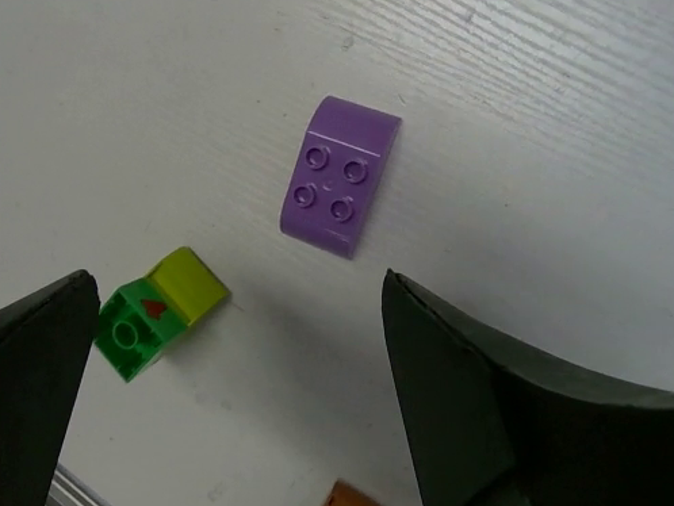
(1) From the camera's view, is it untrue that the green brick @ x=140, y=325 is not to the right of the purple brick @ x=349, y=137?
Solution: No
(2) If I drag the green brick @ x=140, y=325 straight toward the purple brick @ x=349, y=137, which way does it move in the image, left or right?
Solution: Right
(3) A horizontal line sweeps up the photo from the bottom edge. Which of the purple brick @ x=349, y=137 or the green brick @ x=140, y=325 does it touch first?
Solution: The green brick
